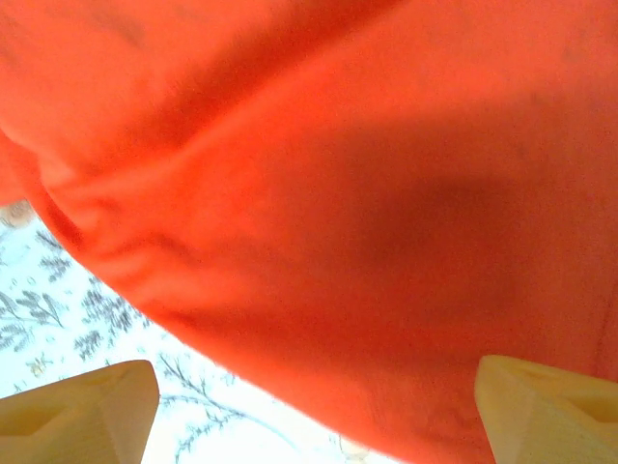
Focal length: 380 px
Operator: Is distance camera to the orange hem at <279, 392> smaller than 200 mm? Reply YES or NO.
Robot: YES
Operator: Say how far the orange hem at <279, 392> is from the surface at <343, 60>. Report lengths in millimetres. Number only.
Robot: 152
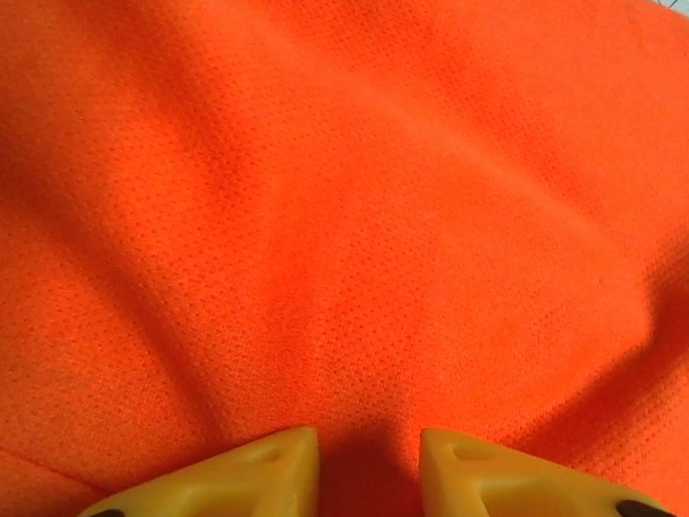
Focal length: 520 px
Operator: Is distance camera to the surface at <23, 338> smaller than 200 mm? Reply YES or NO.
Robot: YES
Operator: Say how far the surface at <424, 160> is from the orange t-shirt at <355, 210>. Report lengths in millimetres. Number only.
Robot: 22
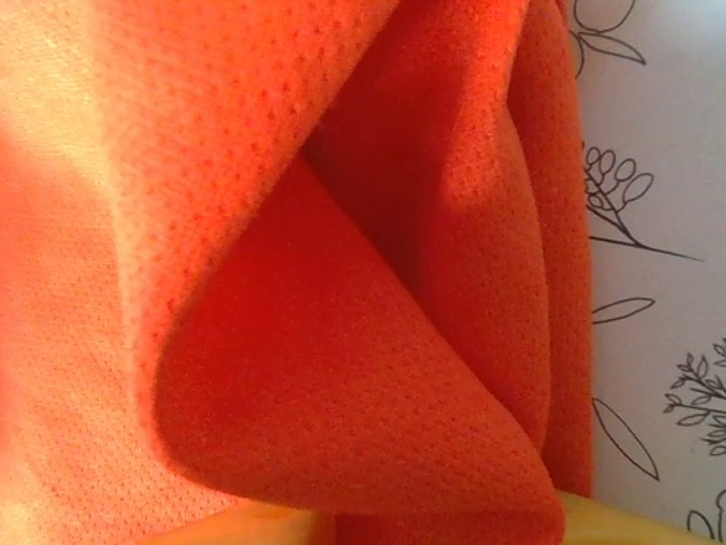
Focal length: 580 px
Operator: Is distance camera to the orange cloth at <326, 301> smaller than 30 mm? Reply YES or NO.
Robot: NO
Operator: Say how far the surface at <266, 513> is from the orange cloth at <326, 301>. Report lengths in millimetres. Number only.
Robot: 31
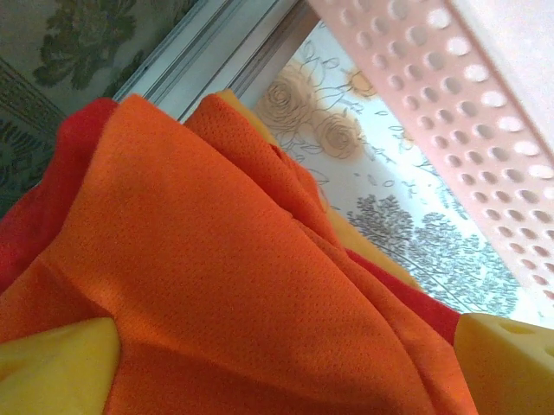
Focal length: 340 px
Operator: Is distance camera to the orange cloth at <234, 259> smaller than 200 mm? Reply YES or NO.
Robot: YES
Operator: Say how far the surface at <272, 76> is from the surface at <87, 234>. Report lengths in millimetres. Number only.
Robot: 145
